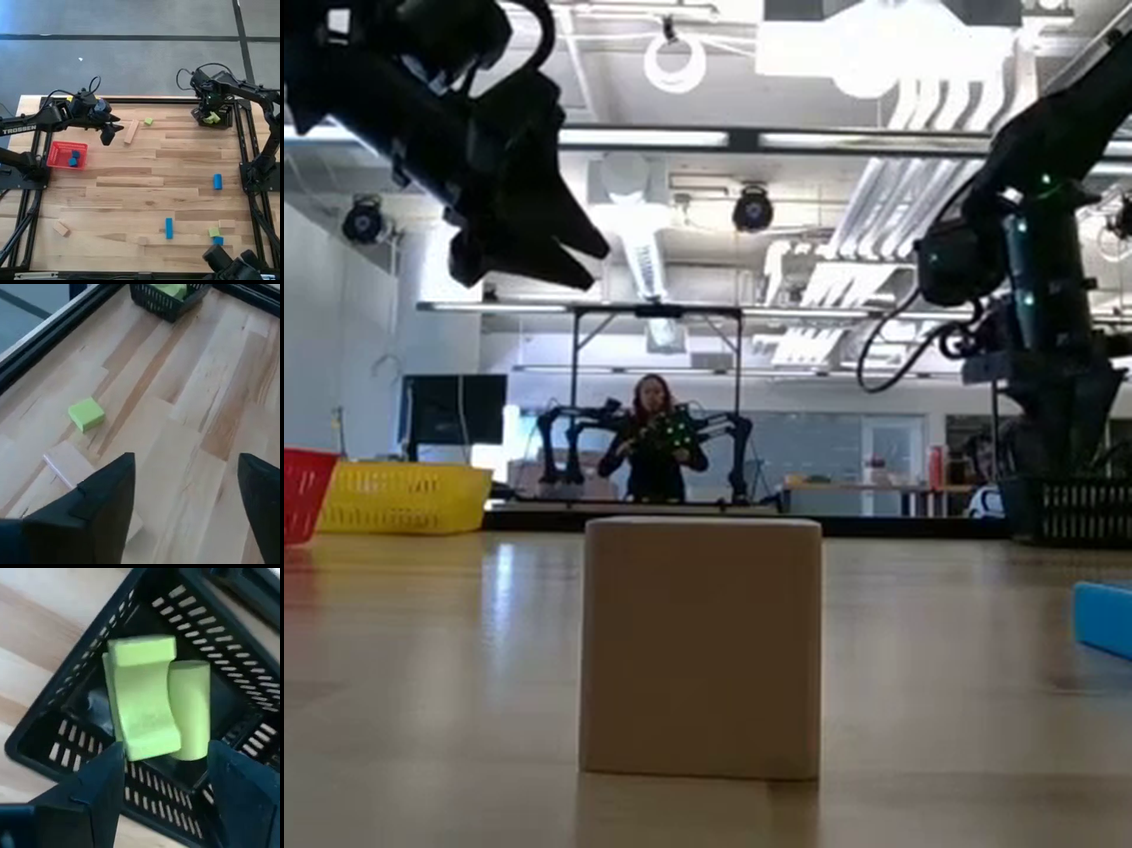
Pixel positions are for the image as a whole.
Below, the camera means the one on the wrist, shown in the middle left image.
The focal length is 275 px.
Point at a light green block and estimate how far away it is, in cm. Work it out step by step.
Position in the image: (86, 414)
Endpoints: (73, 422), (100, 406)
Size in pixels = √((100 - 73)² + (422 - 406)²) = 31 px
Actual size ≈ 3.5 cm
Distance = focal length · actual size / size in pixels = 275 · 3.5 / 31 = 31.0 cm
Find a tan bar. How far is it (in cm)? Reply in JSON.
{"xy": [68, 466], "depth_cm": 28.0}
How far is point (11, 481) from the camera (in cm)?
27.2
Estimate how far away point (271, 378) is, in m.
0.452
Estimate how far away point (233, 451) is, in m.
0.353
